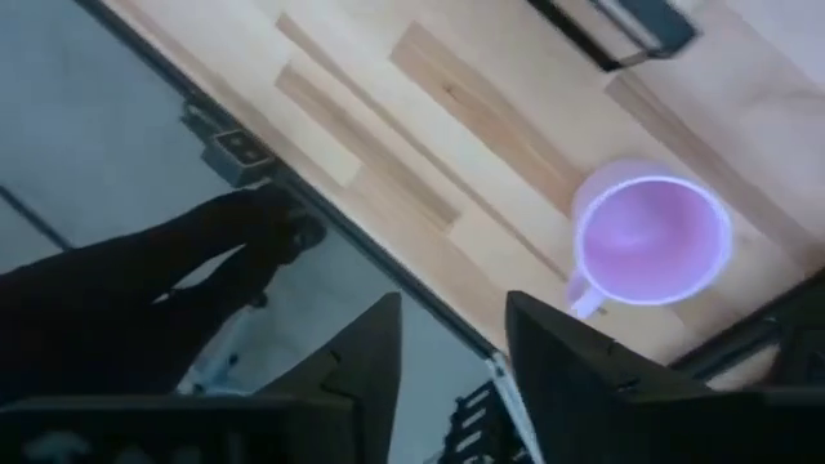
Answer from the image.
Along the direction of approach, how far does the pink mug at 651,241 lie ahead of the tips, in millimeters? Around 217 mm.
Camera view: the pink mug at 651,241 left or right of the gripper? Right.
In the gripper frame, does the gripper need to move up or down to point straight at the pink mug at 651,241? Down.
